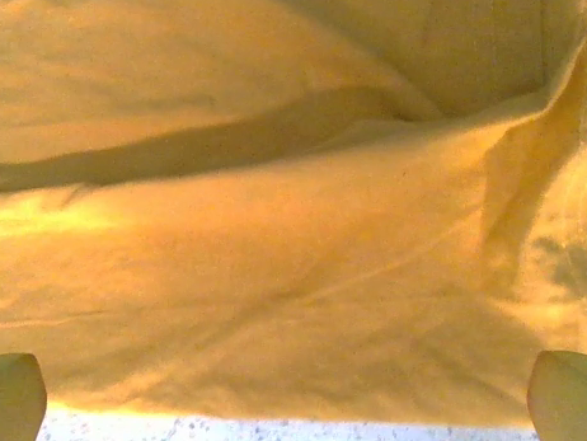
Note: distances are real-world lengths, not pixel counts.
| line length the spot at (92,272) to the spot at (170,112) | 8 centimeters. |
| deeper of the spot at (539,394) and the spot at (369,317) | The spot at (369,317). |
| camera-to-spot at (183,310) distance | 21 centimeters. |
